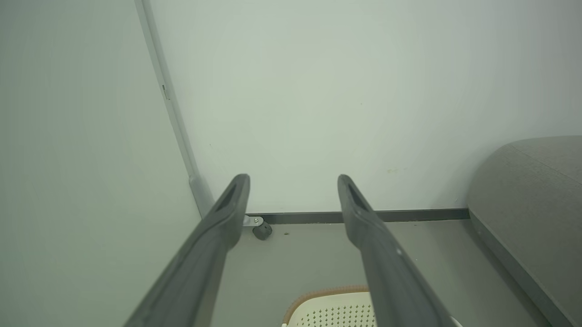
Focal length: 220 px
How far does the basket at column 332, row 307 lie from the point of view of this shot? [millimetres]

469mm.

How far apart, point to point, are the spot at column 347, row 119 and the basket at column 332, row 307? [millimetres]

480mm.

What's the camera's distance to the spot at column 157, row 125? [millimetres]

569mm.

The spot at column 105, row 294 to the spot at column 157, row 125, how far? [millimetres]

395mm.

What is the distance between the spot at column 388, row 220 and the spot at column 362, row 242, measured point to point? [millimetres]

791mm.

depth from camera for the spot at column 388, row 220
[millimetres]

810mm.

